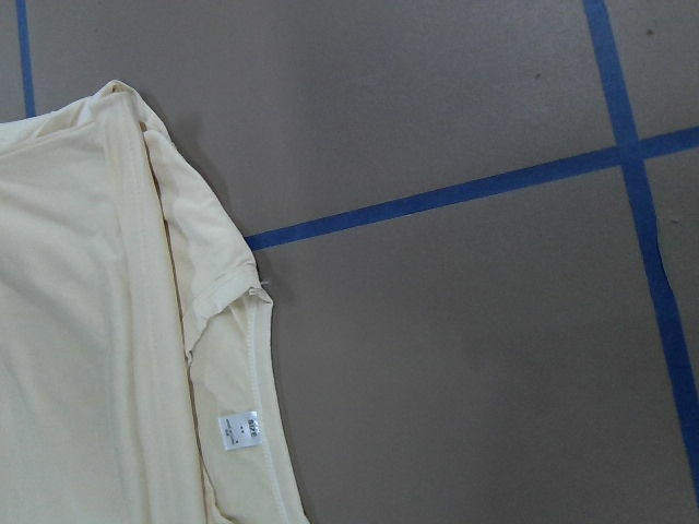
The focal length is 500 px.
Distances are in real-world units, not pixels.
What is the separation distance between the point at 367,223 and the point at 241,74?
0.132 metres

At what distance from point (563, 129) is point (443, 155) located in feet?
0.204

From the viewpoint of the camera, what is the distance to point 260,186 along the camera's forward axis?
0.318m

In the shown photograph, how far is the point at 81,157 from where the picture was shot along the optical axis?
1.174ft

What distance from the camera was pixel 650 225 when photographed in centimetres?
24.6

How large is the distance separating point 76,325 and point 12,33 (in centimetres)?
25.3

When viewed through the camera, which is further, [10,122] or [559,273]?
[10,122]

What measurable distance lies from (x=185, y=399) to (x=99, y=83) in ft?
0.786

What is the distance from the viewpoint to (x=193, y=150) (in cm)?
33.8

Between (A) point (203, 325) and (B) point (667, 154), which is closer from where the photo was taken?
(B) point (667, 154)

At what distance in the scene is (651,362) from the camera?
0.793 ft

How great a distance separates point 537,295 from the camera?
26.1 centimetres

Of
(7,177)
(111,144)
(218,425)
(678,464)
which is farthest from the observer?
(7,177)

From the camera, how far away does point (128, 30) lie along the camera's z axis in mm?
366

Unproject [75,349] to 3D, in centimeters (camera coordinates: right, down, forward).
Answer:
(-19.2, 6.2, 35.2)

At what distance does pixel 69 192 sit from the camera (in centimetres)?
36.6

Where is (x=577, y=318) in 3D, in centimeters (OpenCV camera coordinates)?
(11.4, 2.9, 25.4)

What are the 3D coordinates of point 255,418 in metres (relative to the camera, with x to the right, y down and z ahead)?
(-0.058, 0.097, 0.308)

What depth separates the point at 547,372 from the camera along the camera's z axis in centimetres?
25.7

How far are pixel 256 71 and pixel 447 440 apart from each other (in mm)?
251

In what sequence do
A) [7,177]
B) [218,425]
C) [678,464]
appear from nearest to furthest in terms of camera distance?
1. [678,464]
2. [218,425]
3. [7,177]

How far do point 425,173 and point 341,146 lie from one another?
54mm

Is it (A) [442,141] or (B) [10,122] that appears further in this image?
(B) [10,122]
